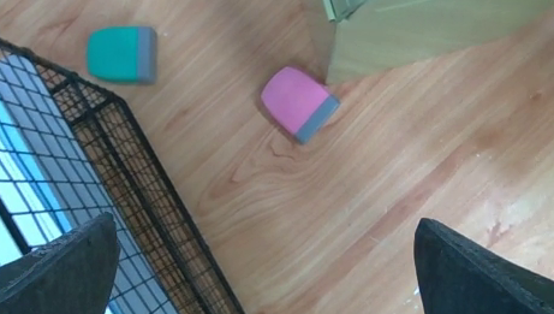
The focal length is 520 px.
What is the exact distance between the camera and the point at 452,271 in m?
0.12

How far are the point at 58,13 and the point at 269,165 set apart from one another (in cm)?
21.8

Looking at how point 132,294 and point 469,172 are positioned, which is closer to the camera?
point 132,294

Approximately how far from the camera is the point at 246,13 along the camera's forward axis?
1.389 ft

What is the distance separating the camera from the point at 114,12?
43.0 centimetres

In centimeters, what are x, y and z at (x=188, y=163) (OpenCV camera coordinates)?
(-7.3, 0.5, 42.2)

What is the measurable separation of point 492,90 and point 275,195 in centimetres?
18.9

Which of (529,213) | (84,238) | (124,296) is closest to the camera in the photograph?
(84,238)

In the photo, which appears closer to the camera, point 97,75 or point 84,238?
point 84,238

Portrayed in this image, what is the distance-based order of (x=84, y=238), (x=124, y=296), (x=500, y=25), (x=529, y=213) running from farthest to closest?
1. (x=529, y=213)
2. (x=500, y=25)
3. (x=124, y=296)
4. (x=84, y=238)

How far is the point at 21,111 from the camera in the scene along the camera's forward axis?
9.14 inches

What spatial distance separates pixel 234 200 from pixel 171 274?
0.08 metres

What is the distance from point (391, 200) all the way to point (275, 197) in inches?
3.60

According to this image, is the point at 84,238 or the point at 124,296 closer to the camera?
the point at 84,238

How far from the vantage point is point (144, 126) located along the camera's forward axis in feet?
1.39

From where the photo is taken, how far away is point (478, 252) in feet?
0.38

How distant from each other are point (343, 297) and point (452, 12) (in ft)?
0.77

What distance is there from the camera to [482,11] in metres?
0.30

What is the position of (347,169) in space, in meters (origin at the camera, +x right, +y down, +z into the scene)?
(0.056, 0.010, 0.415)

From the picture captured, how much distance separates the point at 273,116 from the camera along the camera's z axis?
41.9 cm

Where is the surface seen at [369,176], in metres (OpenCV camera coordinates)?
(0.073, 0.015, 0.414)

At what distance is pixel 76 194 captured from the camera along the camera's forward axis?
231mm

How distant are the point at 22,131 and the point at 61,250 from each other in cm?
13.0
